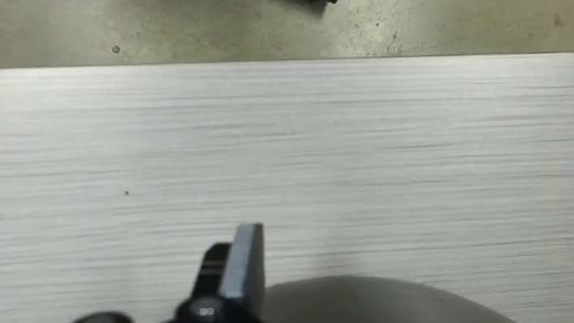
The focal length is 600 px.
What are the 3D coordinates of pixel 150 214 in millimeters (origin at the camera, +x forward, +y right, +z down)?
(253, -57, 22)

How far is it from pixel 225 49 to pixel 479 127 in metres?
0.960

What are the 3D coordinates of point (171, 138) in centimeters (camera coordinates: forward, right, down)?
(25.3, -4.8, -1.0)

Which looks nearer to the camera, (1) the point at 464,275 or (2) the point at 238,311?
(2) the point at 238,311

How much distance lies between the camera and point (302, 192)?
0.258m

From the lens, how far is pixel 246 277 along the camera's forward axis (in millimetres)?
129

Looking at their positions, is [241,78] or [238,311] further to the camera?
[241,78]

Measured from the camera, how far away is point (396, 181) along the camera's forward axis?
0.855 ft

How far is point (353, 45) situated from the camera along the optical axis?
1.190m

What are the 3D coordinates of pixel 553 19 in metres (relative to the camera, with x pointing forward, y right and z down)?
(1.207, 0.544, -0.288)

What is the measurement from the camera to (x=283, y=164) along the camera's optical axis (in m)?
0.257

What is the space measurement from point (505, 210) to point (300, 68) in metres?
0.111

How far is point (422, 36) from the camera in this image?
119.6cm

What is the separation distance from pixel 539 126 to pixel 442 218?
0.060 metres

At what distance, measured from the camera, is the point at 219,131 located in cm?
25.4

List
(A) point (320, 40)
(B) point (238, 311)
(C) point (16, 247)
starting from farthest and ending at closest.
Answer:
(A) point (320, 40) → (C) point (16, 247) → (B) point (238, 311)

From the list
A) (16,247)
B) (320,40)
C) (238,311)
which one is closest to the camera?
(238,311)

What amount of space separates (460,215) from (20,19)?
1.099 metres

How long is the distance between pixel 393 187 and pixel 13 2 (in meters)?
1.094

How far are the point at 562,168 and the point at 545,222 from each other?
0.025 m

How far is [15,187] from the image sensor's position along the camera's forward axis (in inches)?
9.78

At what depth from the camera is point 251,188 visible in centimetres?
25.6

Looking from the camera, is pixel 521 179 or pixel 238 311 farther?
pixel 521 179
